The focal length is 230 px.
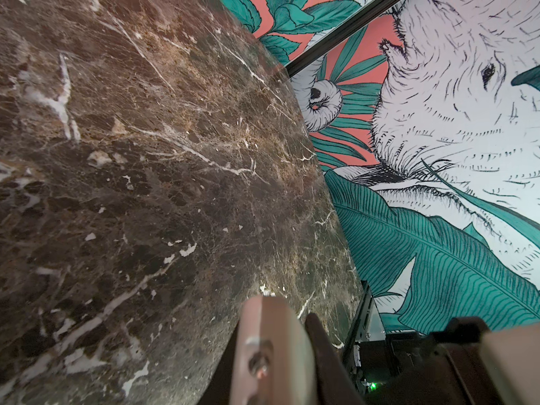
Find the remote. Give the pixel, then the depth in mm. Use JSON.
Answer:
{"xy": [287, 358], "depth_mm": 55}

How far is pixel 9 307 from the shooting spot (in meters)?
0.124

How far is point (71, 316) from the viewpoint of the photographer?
0.143m

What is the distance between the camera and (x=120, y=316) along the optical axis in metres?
0.163

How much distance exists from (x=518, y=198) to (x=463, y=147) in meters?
0.166

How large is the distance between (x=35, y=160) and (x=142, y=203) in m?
0.070

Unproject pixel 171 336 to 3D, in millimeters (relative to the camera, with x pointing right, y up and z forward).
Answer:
(-78, -99, 186)

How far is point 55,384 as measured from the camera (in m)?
0.130

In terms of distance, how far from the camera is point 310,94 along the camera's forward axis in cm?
78.6

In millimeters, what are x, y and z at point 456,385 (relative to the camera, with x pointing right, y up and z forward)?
(84, -77, 102)

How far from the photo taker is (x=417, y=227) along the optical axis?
0.644 meters

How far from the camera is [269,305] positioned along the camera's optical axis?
0.065 m

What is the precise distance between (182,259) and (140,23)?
0.258m

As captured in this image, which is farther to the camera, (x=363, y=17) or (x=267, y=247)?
(x=363, y=17)

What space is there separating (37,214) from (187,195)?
0.115 m

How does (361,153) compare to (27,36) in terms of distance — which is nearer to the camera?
(27,36)

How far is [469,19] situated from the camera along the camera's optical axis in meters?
0.560

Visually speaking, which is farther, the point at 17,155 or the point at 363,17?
the point at 363,17
